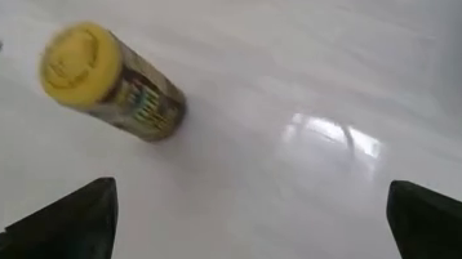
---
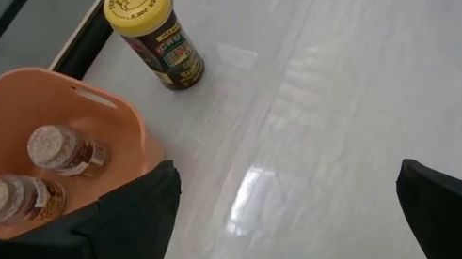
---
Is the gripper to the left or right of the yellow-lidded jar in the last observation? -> right
